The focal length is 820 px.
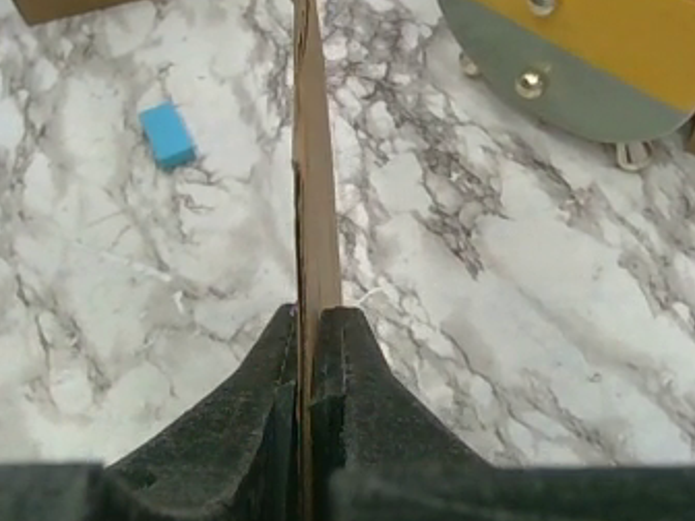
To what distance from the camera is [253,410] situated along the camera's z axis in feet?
0.312

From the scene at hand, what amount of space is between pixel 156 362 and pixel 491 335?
22.6 cm

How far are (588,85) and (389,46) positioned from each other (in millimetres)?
207

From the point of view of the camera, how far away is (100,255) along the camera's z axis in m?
0.608

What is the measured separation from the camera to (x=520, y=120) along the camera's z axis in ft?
2.103

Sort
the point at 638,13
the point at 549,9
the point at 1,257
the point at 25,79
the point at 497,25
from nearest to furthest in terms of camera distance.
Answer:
1. the point at 638,13
2. the point at 549,9
3. the point at 497,25
4. the point at 1,257
5. the point at 25,79

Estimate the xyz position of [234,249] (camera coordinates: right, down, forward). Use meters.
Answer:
(-0.083, -0.009, 0.600)

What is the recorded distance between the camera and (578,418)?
19.98 inches

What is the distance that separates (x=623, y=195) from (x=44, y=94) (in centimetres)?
49.1

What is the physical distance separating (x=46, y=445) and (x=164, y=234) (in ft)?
0.561

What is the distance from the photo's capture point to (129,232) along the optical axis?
618 mm

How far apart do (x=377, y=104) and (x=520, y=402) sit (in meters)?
0.276

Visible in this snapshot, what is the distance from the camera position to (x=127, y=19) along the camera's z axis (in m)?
0.751

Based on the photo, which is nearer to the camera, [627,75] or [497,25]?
[627,75]

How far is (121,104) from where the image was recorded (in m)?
0.692

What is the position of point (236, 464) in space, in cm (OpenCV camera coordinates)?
(-1.0, 1.9, 7.8)

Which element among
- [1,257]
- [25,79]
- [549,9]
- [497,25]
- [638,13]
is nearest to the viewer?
[638,13]

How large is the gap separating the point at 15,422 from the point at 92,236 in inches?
5.86

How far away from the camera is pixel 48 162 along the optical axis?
664mm

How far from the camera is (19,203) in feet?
2.111

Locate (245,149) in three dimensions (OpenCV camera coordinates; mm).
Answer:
(-82, -89, 651)

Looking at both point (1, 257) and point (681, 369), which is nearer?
point (681, 369)

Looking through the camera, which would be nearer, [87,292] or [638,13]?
[638,13]
